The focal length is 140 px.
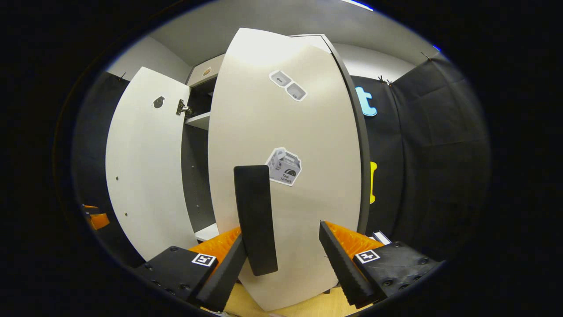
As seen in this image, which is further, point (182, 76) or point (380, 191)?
point (380, 191)

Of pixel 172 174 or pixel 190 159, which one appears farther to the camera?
pixel 190 159

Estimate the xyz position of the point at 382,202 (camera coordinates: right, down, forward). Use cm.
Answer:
(70.2, 31.8, 75.2)

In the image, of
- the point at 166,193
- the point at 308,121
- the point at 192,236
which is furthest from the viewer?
the point at 192,236

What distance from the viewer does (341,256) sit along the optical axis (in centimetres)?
7.3

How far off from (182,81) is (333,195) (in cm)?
66.0

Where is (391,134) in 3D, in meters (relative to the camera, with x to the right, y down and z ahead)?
(0.781, -0.220, 0.750)

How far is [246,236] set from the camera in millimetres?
112

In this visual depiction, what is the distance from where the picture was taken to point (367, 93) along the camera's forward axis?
77.3cm

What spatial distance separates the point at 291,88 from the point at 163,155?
0.382 m

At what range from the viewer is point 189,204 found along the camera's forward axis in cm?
37.1

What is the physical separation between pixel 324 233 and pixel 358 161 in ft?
0.526

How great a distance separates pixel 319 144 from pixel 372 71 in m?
1.280

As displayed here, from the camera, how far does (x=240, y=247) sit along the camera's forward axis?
0.103 m

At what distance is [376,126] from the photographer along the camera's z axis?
768mm

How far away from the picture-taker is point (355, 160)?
0.221m

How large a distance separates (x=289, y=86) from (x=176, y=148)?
375mm

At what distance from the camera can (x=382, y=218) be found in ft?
2.442

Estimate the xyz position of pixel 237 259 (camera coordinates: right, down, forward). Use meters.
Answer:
(-0.038, 0.094, 0.086)

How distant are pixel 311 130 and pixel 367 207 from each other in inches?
7.71

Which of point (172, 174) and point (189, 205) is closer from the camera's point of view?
point (172, 174)

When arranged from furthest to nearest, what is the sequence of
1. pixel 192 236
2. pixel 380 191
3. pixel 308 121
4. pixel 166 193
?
pixel 380 191
pixel 192 236
pixel 166 193
pixel 308 121

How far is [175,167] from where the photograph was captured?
1.090 feet
